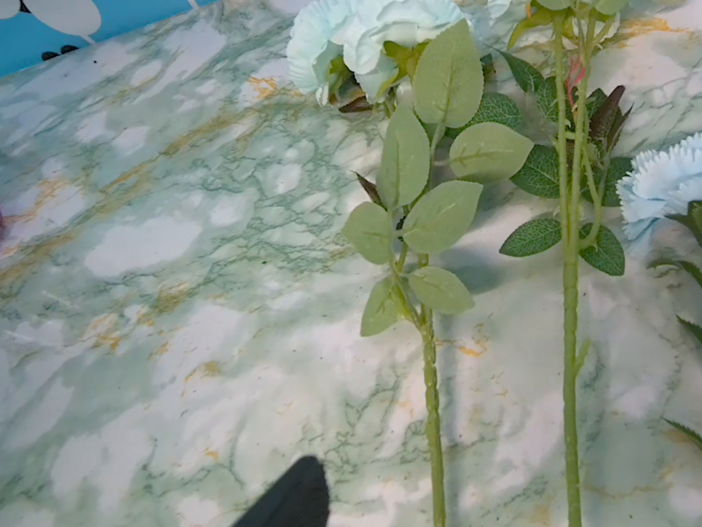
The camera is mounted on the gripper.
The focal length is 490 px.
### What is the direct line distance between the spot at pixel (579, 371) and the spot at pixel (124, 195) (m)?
Approximately 0.341 m

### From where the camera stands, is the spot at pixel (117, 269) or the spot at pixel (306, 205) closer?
The spot at pixel (306, 205)

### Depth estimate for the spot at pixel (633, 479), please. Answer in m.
Approximately 0.174 m

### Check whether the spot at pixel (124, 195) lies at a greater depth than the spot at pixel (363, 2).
Yes

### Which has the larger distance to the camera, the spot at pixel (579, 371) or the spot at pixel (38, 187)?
The spot at pixel (38, 187)

